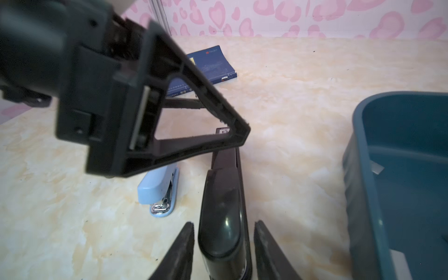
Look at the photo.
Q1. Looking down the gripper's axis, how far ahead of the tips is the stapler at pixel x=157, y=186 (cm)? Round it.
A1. Around 6 cm

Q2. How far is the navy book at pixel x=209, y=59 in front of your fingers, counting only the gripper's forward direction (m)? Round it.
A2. Around 0.38 m

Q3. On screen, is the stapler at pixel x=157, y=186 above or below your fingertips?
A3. Above

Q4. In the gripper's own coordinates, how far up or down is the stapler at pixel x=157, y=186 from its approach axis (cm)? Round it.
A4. Down 2 cm

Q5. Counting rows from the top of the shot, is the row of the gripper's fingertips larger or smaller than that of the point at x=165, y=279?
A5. Smaller

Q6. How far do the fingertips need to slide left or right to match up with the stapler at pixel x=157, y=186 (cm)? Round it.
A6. Left 6 cm

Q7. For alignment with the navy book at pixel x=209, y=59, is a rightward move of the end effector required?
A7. Nope

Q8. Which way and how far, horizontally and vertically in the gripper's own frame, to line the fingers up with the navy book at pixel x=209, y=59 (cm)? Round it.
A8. Left 3 cm; up 8 cm

